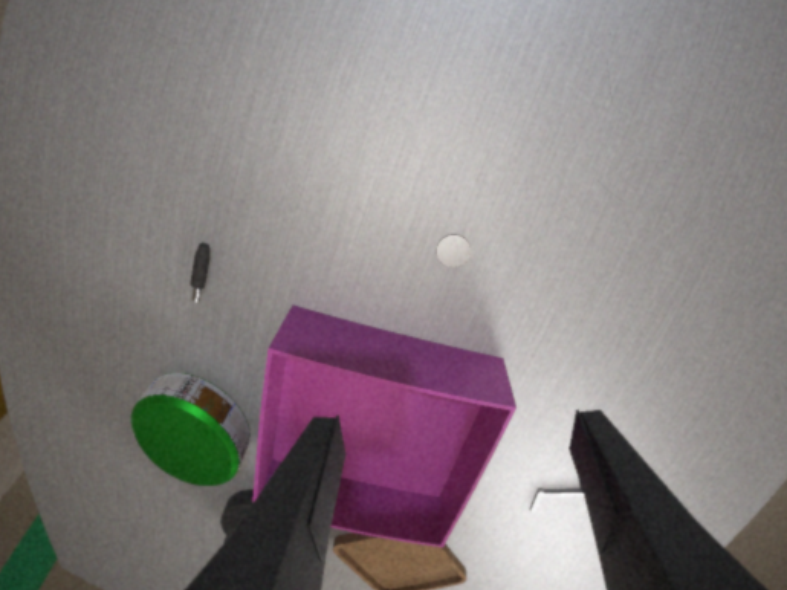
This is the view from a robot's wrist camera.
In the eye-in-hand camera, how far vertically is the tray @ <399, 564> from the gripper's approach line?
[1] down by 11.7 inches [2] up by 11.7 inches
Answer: [1]
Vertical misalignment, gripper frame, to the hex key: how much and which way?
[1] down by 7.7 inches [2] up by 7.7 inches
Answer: [1]
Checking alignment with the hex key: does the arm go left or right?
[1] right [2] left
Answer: [1]
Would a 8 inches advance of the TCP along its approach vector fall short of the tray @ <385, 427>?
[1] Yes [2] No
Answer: [2]
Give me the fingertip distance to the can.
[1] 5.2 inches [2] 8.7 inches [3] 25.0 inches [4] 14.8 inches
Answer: [2]
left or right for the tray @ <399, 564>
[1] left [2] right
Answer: [1]
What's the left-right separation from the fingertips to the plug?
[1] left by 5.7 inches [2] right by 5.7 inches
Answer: [1]
